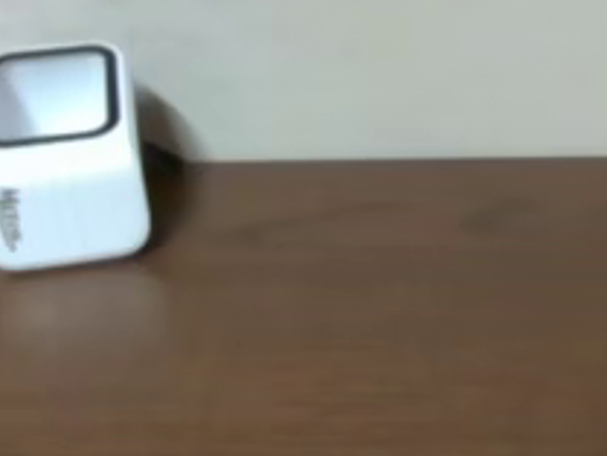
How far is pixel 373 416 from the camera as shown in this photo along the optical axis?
0.383 meters

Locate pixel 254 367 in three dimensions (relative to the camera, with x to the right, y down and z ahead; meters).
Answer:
(-0.020, 0.063, 0.426)

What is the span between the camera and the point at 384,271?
1.605 ft

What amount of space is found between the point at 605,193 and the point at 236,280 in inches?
8.74

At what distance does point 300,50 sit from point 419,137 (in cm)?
9.2

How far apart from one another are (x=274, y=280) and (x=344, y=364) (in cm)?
8.8

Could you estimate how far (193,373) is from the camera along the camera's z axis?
0.427m

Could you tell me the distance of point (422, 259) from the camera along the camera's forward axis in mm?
498

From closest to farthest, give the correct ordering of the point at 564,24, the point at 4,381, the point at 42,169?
the point at 4,381 < the point at 42,169 < the point at 564,24

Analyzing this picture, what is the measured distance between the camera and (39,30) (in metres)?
0.627

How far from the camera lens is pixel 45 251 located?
519 millimetres

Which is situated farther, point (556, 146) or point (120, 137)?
point (556, 146)

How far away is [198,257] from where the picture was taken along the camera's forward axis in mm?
527

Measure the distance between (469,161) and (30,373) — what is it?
30.1 centimetres

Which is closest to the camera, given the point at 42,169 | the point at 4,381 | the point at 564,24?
the point at 4,381

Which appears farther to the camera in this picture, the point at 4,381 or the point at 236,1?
the point at 236,1

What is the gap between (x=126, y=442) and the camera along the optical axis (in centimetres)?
38.8

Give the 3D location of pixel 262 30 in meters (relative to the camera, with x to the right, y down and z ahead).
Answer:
(-0.022, -0.120, 0.601)

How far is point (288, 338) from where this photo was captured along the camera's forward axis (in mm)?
443

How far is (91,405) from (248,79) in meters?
0.269

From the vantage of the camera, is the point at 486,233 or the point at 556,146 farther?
the point at 556,146

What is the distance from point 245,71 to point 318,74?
0.046m

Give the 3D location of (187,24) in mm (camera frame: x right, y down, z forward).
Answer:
(-68, -124, 608)
